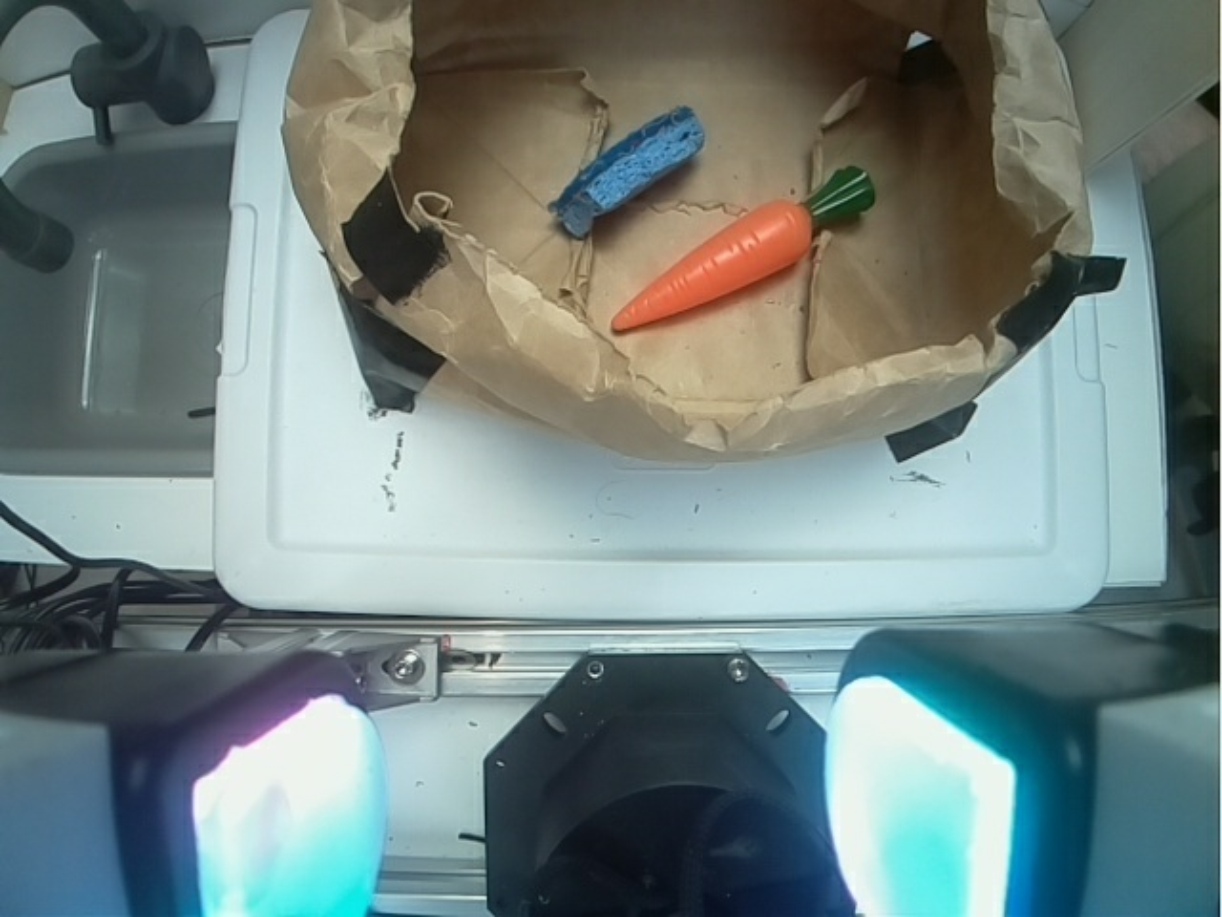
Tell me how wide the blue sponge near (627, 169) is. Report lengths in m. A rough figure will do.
I'd put it at 0.02 metres.
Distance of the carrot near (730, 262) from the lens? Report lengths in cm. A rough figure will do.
27 centimetres or so.
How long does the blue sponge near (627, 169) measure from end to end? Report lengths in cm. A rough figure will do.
That's around 8 centimetres.
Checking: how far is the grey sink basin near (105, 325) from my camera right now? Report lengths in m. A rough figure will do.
I'd estimate 0.32 metres.
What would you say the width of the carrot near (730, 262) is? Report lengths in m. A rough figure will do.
0.03 metres or so.
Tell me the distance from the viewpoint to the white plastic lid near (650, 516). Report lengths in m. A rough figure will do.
It's 0.28 metres away.
